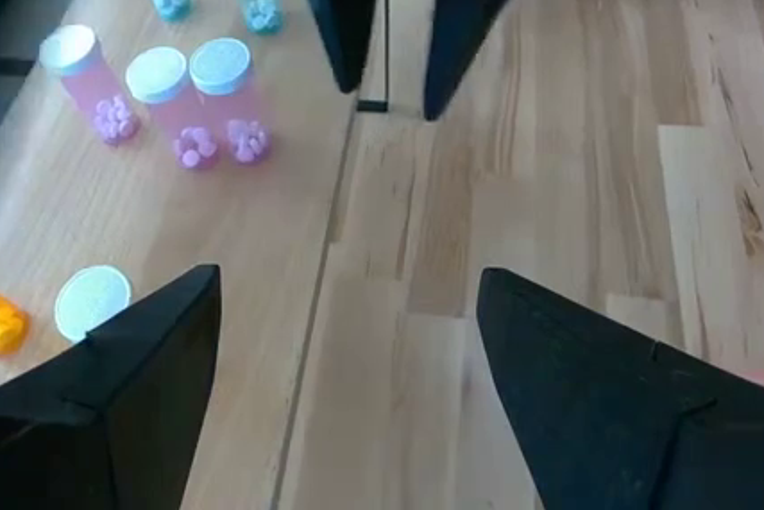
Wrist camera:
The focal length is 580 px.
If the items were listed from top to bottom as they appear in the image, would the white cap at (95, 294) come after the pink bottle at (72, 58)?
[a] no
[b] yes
[b]
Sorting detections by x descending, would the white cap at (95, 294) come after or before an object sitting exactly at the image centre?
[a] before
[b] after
[b]
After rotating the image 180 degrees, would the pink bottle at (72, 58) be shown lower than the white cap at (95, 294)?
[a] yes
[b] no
[a]
